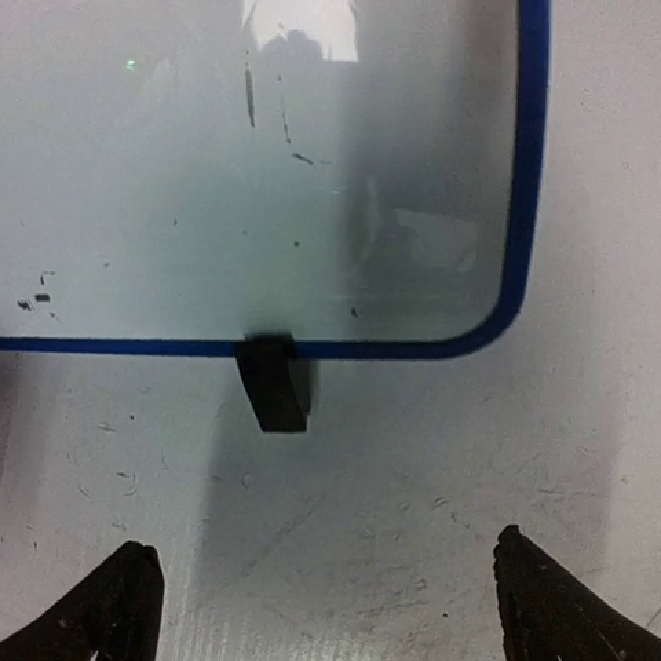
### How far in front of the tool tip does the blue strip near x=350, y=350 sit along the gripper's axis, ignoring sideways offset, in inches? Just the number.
2.8

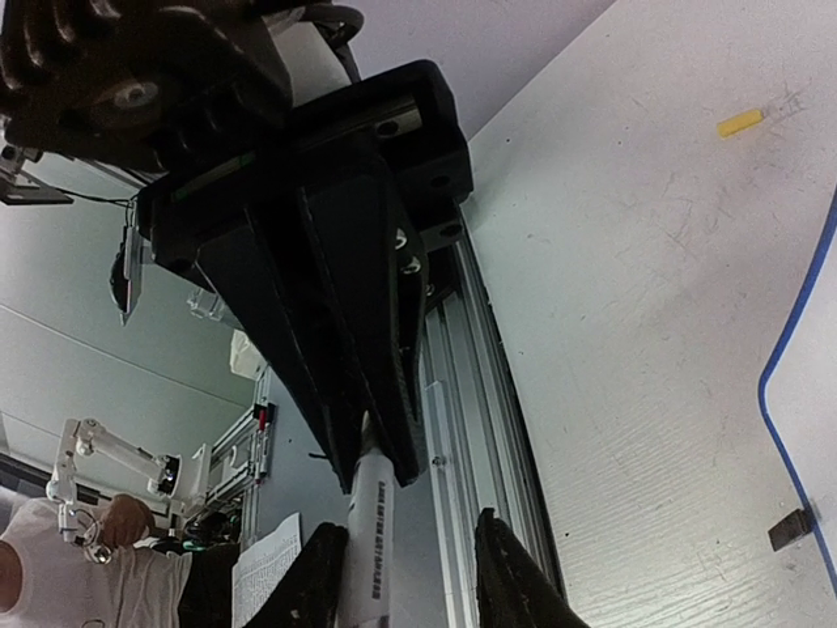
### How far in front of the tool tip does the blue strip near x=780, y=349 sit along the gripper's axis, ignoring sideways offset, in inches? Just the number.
4.4

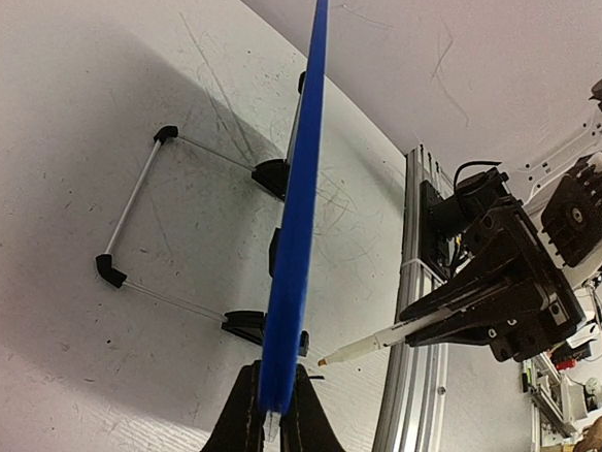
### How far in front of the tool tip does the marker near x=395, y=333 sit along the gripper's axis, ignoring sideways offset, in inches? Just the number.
2.4

